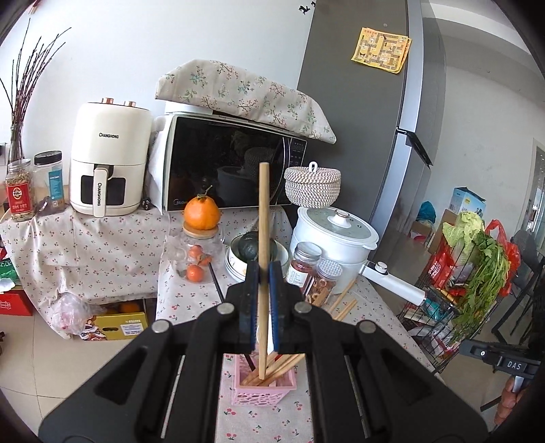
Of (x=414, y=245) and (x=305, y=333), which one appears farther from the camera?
(x=414, y=245)

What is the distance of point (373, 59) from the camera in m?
0.570

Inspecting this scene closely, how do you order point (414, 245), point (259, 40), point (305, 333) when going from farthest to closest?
point (414, 245), point (259, 40), point (305, 333)

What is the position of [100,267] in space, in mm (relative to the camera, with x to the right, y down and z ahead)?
(-443, 145, 429)

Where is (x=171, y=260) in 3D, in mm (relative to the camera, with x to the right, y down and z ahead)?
(-229, 116, 482)

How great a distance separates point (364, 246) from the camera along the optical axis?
1.431 ft

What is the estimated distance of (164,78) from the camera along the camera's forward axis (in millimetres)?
310

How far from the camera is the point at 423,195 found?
3.577 ft

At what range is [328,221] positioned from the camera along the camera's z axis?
52.5 cm

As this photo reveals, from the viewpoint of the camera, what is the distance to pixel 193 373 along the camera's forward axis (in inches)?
1.64

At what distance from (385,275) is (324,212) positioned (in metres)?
0.246

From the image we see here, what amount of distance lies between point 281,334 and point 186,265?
42.8cm

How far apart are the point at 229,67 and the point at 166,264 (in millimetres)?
527

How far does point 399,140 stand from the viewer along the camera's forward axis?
580mm

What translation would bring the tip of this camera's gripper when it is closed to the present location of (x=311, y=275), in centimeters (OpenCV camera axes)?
(10.6, 9.7, 30.4)

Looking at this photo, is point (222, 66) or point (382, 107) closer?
point (222, 66)

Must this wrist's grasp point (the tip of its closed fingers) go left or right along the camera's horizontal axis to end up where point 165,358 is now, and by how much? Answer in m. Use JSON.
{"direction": "left", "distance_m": 0.031}

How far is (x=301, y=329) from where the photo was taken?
0.069 metres

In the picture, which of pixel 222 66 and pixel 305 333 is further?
pixel 222 66

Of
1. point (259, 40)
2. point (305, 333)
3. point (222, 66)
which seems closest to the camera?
point (305, 333)

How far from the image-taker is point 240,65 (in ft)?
2.386

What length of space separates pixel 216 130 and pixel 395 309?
3.007ft

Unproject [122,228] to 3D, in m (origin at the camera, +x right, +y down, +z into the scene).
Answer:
(-0.379, 0.037, 0.471)

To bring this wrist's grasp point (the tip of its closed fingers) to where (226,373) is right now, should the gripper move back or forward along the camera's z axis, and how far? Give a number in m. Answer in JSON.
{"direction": "forward", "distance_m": 0.141}

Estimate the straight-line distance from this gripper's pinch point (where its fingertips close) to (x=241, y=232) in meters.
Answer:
0.603

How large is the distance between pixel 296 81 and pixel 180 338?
1123 mm

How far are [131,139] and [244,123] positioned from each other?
11.75 inches
